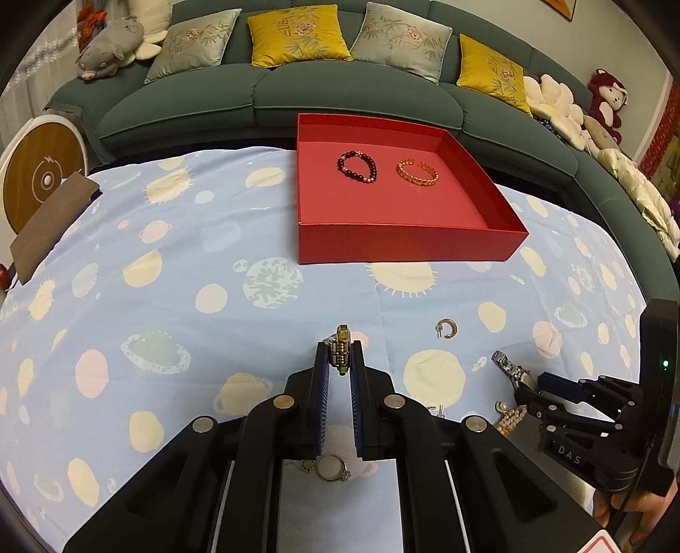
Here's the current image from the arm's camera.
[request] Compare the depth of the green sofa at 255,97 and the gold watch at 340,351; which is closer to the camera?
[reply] That's the gold watch.
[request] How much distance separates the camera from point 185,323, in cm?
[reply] About 18.8 centimeters.
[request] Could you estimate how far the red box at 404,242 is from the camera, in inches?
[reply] The red box at 404,242 sits about 8.7 inches away.
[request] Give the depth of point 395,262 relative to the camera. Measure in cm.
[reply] Somewhere near 24.5 centimeters.
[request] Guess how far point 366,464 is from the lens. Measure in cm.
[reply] It's about 14.9 centimeters away.
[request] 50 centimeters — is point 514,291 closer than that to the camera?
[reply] yes
